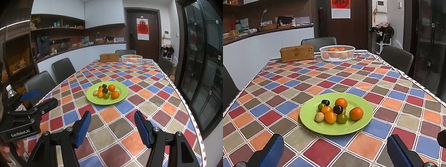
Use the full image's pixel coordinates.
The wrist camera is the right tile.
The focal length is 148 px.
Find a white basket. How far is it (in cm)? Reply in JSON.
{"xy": [337, 53], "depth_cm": 96.4}
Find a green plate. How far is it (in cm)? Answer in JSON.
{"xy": [361, 122], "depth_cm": 39.6}
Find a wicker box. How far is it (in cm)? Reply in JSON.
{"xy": [296, 53], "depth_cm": 104.6}
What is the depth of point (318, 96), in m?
0.53
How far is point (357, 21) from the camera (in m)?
2.38
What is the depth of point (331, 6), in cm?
219.5
